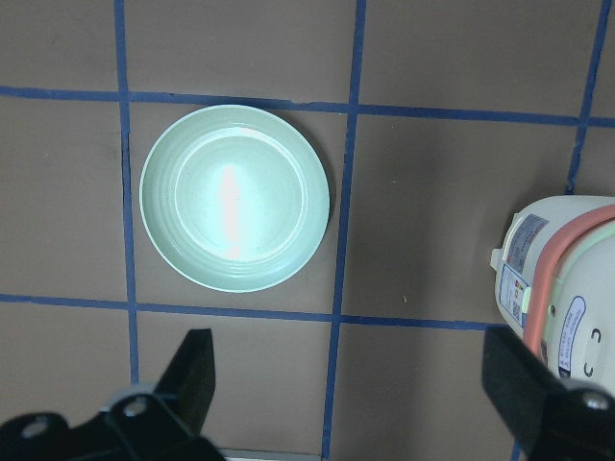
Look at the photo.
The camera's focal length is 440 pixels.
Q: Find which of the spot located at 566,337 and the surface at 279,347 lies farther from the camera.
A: The surface at 279,347
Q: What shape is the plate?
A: The plate is round.
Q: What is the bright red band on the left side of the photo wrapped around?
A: The band is a dull pinkish-orange and is on the right side, around a whitish object with labels on it.
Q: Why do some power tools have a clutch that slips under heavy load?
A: It limits the turning force so that the screw, the tool or the user's wrist isn't damaged.
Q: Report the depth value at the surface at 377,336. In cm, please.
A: 51.5 centimetres
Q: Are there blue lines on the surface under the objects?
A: Yes, blue lines cross the surface in a grid.
